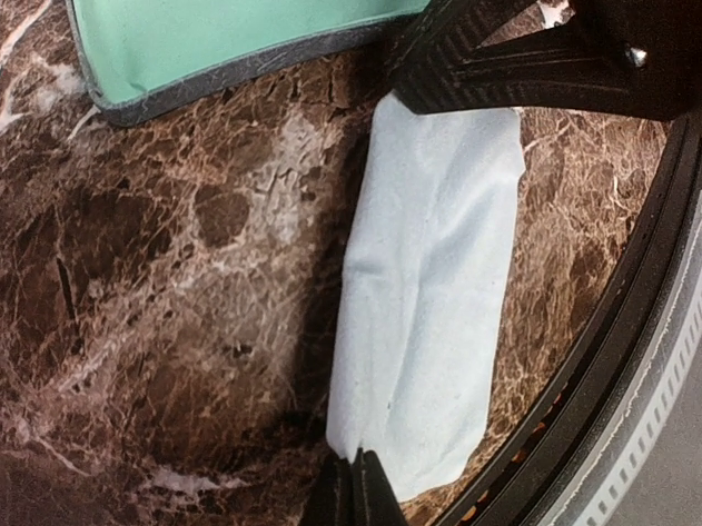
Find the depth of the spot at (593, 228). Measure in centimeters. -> 15.0 centimeters
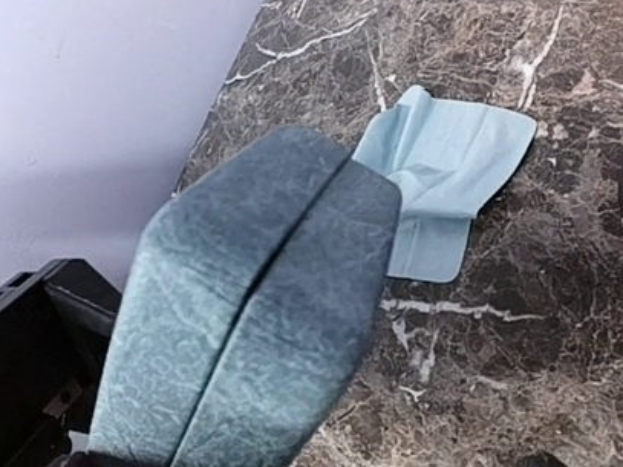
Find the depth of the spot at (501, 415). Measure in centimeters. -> 21.8 centimeters
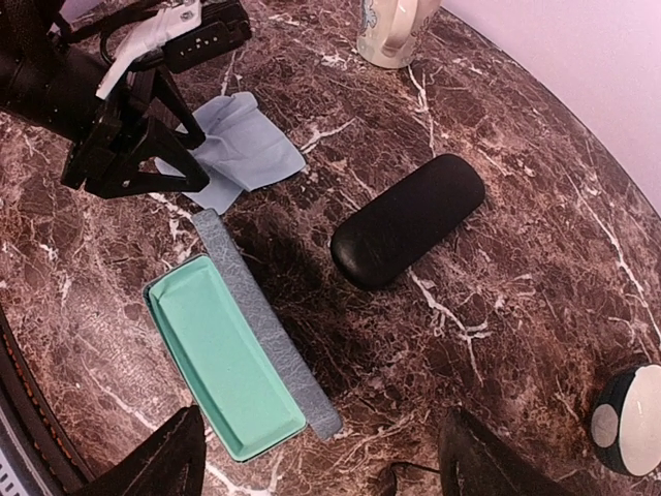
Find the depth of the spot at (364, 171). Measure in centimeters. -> 33.2 centimeters
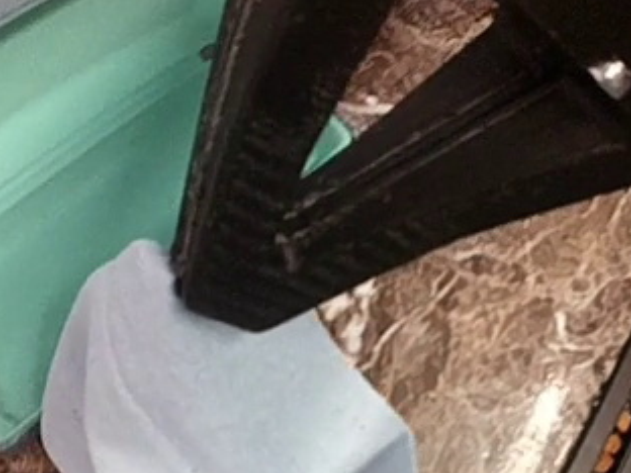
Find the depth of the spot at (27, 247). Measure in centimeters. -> 22.5 centimeters
